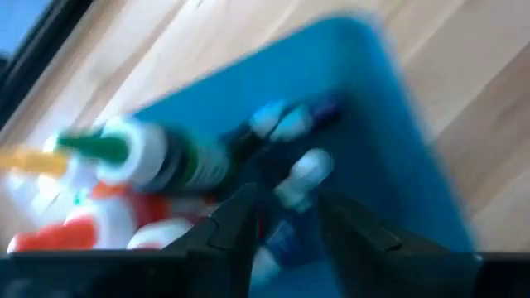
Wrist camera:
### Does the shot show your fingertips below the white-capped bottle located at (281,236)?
No.

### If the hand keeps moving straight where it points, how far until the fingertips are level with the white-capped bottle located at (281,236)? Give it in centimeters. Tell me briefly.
5.4 cm.

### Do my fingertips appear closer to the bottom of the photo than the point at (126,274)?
No.

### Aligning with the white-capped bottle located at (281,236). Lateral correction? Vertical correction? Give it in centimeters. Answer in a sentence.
Move 0.0 cm to the left and 6.0 cm down.

